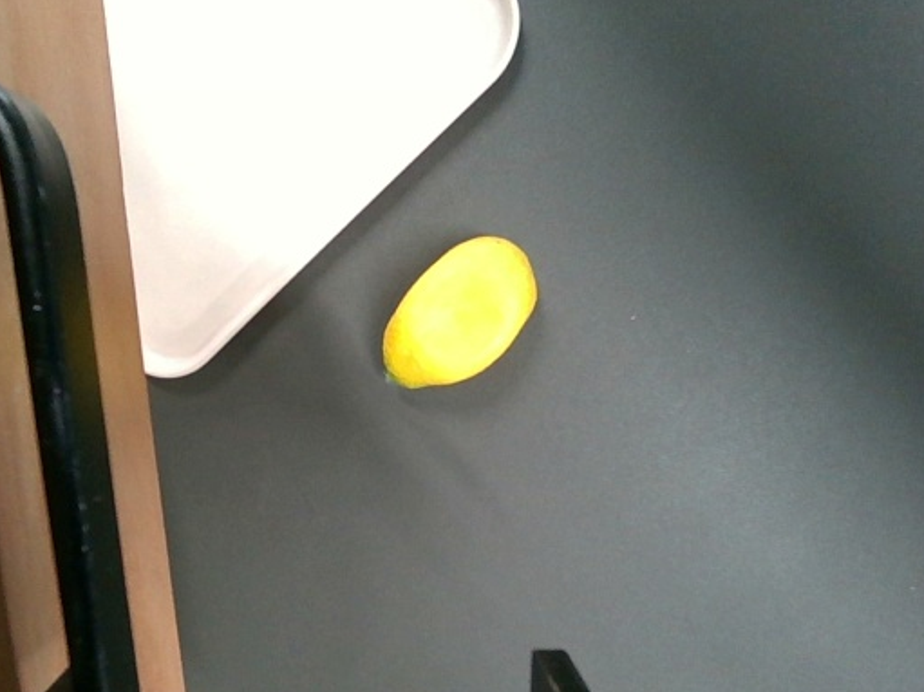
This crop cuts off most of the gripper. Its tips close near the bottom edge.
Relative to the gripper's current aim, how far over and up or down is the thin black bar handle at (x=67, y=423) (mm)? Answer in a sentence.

Jog 38 mm left and 58 mm up.

